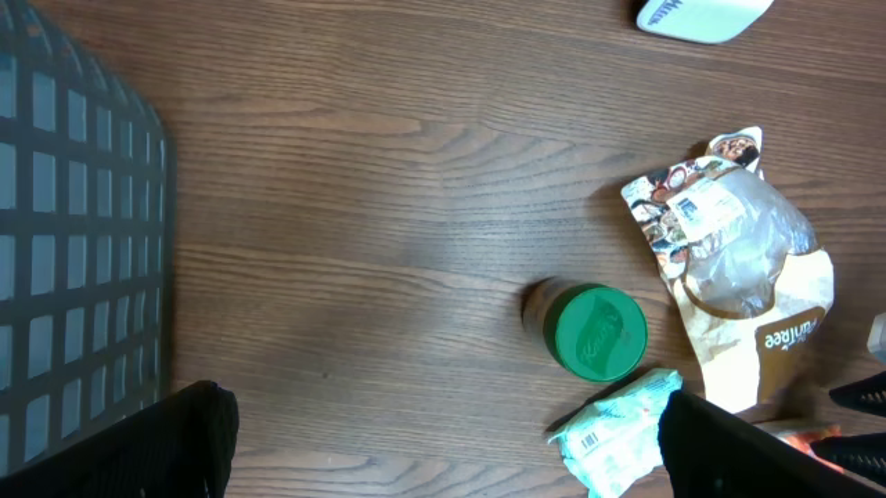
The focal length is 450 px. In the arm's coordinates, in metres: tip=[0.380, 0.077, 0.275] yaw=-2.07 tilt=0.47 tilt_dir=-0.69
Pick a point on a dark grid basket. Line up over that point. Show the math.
Dark grid basket: pixel (87, 165)
Where the gripper would land: (411, 291)
Offset right in the image ≈ -0.165 m
Offset up in the image ≈ 0.075 m
Image right, in the arm's axes = (cos(yaw), sin(yaw)) = (cos(-2.07), sin(-2.07)) = (-0.479, -0.878)
Image up, in the arm's axes = (-sin(yaw), cos(yaw)) = (0.878, -0.479)
Move = offset right × image right + offset up × image up = -0.165 × (-0.479, -0.878) + 0.075 × (0.878, -0.479) = (0.145, 0.109) m
New position = tip + move = (0.380, 0.077) + (0.145, 0.109) = (0.525, 0.186) m
Distance to move = √(0.145² + 0.109²) = 0.181 m
Lined up before the move (within 0.02 m)? 0.181 ≥ 0.02, so no
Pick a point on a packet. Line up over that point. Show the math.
Packet: pixel (745, 269)
Where the gripper would land: (411, 291)
Offset right in the image ≈ 0.267 m
Offset up in the image ≈ 0.022 m
Image right, in the arm's axes = (cos(yaw), sin(yaw)) = (cos(-2.07), sin(-2.07)) = (-0.479, -0.878)
Image up, in the arm's axes = (-sin(yaw), cos(yaw)) = (0.878, -0.479)
Move = offset right × image right + offset up × image up = 0.267 × (-0.479, -0.878) + 0.022 × (0.878, -0.479) = (-0.109, -0.245) m
New position = tip + move = (0.380, 0.077) + (-0.109, -0.245) = (0.271, -0.168) m
Distance to move = √((-0.109)² + (-0.245)²) = 0.268 m
Lined up before the move (within 0.02 m)? 0.268 ≥ 0.02, so no
